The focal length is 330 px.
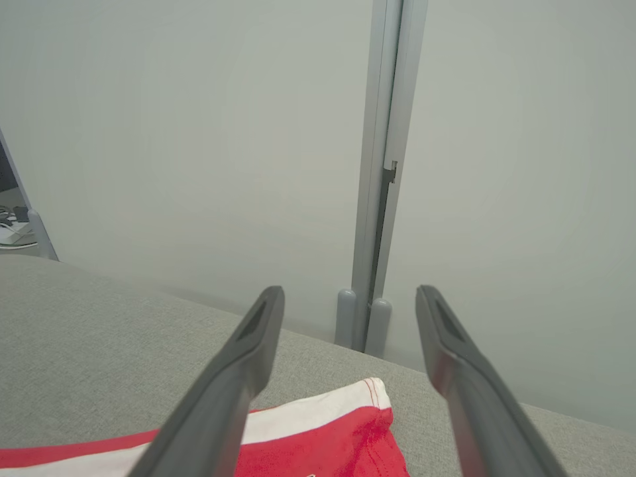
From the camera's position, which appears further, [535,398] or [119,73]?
[119,73]

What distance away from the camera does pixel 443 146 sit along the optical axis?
47.5 centimetres

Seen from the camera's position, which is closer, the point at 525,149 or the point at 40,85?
the point at 525,149

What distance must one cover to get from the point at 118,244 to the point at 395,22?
31.96 inches

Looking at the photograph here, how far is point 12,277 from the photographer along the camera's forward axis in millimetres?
479

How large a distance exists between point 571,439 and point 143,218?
0.864 m

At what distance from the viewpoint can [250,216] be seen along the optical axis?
0.671m

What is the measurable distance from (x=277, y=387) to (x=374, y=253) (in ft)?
1.164

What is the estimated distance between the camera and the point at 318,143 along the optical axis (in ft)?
1.823

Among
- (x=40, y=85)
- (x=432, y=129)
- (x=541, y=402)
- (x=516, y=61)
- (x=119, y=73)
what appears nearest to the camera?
(x=516, y=61)

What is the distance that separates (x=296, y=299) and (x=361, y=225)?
0.233 meters

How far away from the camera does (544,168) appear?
425mm

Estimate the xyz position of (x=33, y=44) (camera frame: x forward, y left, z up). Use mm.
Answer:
(728, 591, 402)

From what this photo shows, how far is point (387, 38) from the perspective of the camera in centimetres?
46.2

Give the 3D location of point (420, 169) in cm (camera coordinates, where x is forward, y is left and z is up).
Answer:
(50.0, -15.7, 10.5)

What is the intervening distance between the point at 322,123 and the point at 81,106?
554mm

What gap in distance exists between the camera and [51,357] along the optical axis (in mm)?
325

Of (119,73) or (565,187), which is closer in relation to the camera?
(565,187)

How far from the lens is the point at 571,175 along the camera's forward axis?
414 millimetres

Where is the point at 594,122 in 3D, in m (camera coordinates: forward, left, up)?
(0.384, -0.342, 0.145)

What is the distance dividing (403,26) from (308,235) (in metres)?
0.358

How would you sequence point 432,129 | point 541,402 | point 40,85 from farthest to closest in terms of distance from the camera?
point 40,85, point 541,402, point 432,129

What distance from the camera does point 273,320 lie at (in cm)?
9.3
